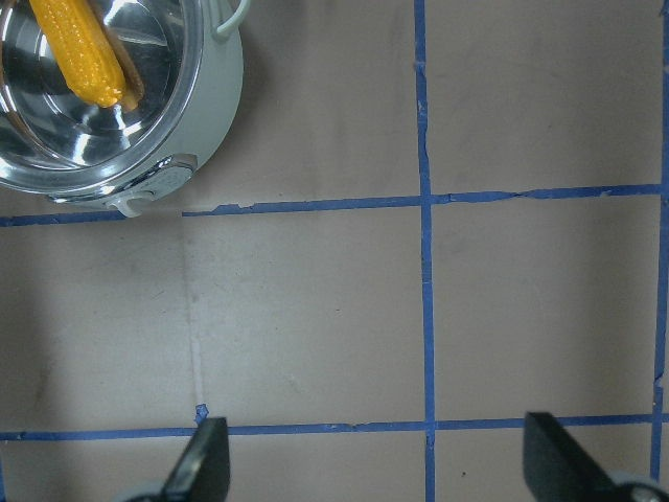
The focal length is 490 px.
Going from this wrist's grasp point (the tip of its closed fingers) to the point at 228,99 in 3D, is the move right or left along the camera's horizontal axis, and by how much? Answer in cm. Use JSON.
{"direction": "left", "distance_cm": 10.7}

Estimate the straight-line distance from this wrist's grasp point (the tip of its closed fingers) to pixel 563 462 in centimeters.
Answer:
6.1

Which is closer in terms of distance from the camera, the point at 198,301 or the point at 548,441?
the point at 548,441

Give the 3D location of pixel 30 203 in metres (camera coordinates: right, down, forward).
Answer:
(-0.322, -0.050, 0.511)

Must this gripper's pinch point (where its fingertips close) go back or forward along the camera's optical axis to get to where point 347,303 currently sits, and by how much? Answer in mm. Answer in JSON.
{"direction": "forward", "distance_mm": 347}

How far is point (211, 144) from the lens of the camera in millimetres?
442

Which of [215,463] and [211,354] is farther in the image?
[211,354]

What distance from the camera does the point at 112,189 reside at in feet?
1.267

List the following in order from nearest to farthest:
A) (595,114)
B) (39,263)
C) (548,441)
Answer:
(548,441) → (595,114) → (39,263)

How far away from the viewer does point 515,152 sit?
483mm

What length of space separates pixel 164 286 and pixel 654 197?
0.508 metres

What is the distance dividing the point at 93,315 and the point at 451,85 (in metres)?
0.442

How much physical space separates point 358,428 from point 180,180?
1.029ft

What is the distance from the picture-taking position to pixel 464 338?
1.661 feet

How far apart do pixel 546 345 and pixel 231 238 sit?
344 millimetres

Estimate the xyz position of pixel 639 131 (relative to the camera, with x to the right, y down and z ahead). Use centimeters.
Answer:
(29.7, -11.8, 47.5)

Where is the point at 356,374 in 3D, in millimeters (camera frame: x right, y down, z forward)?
(21, 131, 515)

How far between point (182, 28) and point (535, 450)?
432mm

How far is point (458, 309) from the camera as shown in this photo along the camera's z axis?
1.651ft

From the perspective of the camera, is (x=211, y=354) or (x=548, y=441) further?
(x=211, y=354)

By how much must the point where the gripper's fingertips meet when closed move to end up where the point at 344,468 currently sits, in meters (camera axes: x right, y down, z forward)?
(-0.003, 0.178, 0.368)

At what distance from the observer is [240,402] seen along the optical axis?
0.525 meters

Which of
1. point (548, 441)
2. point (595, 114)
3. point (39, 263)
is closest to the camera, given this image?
point (548, 441)

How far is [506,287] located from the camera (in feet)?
1.635

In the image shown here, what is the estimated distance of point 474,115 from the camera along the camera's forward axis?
0.480 m

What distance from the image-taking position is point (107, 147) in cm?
43.3

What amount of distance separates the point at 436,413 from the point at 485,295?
0.137 meters
